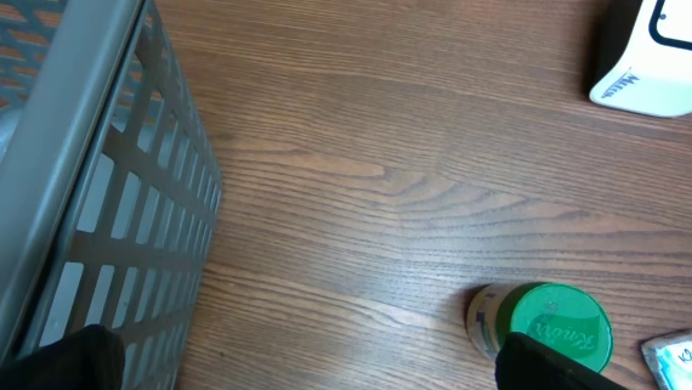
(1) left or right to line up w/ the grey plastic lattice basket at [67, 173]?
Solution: left
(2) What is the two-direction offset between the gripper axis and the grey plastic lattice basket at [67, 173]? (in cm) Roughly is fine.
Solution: 5 cm left and 4 cm up
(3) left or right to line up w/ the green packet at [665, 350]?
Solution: right
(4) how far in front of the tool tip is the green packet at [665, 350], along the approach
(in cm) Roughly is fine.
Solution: approximately 16 cm
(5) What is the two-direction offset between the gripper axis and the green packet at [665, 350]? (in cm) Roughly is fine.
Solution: 29 cm right and 16 cm down
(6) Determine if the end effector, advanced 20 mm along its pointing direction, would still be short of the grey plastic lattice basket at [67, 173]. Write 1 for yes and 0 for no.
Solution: 0
